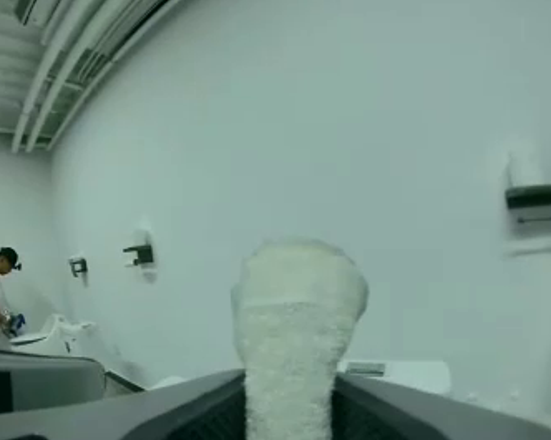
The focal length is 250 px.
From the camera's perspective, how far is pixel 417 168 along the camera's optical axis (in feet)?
2.225

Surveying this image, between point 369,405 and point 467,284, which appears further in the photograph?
point 467,284

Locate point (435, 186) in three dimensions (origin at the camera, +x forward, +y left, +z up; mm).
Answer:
(650, -458, 105)

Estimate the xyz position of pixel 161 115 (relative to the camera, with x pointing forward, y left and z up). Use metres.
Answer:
(1.300, 0.624, 0.586)

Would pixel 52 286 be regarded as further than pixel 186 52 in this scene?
Yes

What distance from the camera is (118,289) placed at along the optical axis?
1.578 metres

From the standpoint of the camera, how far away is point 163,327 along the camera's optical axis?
1.302 m

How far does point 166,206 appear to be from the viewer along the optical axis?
1261 millimetres

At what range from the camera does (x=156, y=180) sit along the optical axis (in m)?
1.310

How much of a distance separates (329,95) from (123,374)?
91.98 inches

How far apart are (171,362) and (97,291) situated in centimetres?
104.7

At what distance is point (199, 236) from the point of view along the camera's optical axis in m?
1.130

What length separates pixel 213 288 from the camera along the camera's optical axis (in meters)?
1.088

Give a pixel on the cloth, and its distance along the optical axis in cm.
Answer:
[294, 396], 7.2 cm

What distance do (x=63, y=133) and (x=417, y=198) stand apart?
3.348 m

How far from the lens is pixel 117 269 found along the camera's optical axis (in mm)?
1576

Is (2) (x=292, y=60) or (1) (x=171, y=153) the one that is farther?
(1) (x=171, y=153)

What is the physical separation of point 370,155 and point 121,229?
1536 millimetres
